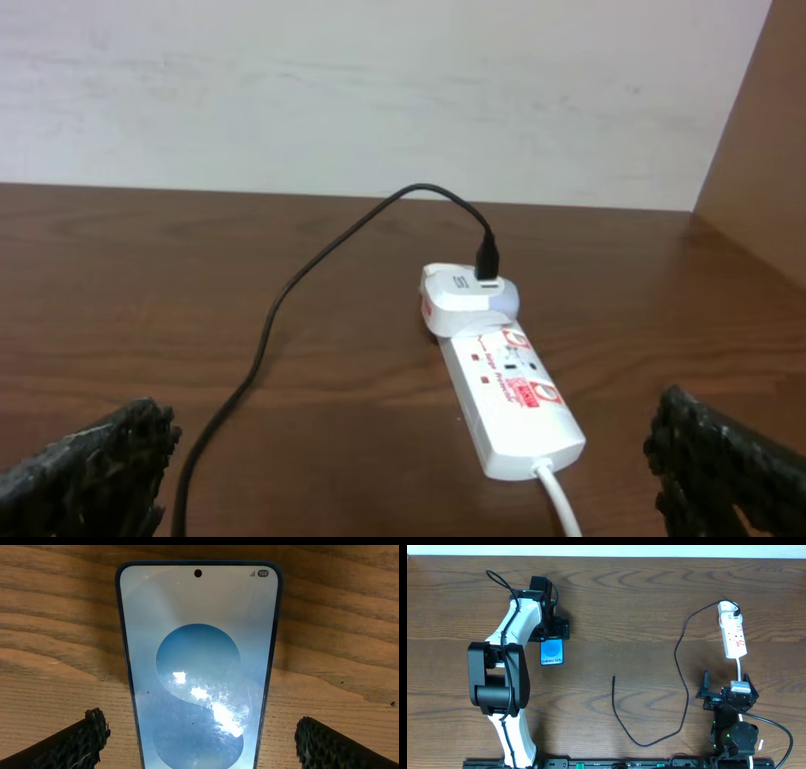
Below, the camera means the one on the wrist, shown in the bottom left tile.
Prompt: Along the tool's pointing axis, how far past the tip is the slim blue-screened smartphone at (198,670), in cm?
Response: The slim blue-screened smartphone at (198,670) is 2.1 cm ahead.

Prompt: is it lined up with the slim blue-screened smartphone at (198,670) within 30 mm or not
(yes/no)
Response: yes

